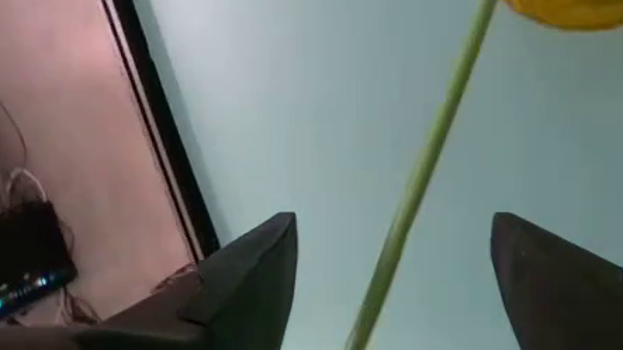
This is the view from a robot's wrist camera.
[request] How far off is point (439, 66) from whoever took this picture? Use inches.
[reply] 9.5
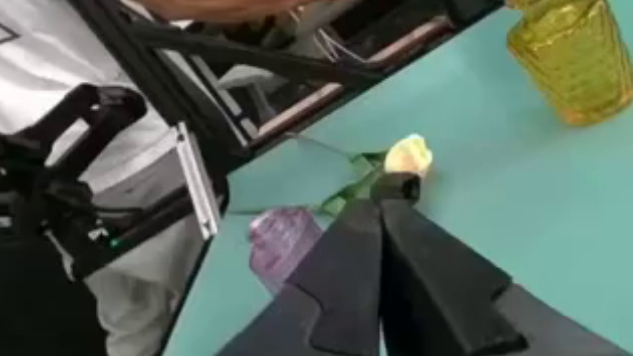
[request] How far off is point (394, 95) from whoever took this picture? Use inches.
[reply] 28.5
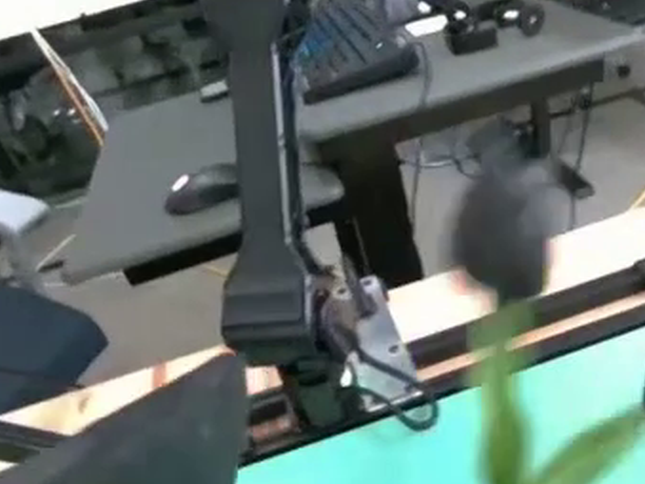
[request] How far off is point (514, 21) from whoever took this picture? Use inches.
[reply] 34.7
